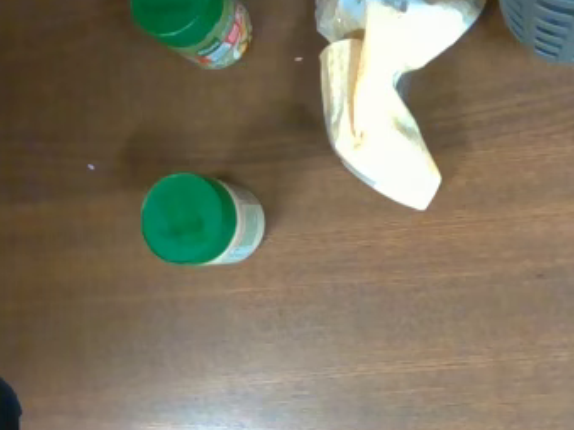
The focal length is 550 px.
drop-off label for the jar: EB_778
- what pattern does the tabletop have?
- Brown wood grain
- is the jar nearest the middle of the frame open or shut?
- Shut, lid on
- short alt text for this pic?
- Green-lidded jars and a crumpled wrapper on a table
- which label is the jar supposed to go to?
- The jar should go to EB_778.
- Compared with the cream pouch seen at (381,104), is point (217,285) farther from the camera?
- yes
- Report the point-to-point distance between point (446,53) and the cream pouch seen at (381,104). Give it in centimeters. Round it.
- 10 centimetres
- Guess how far point (17,87) is from the lens. Give it in centimeters. Round it.
- 57 centimetres
